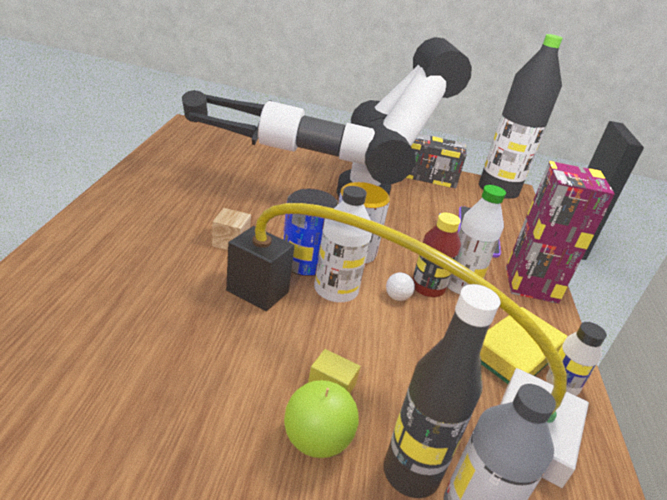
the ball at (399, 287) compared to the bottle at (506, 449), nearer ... The bottle.
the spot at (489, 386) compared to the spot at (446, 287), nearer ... The spot at (489, 386).
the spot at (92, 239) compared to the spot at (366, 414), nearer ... The spot at (366, 414).
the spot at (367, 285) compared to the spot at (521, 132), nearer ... The spot at (367, 285).
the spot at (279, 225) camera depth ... 35 inches.
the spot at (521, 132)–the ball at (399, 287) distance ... 19 inches.
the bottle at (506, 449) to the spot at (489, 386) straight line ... 9 inches.
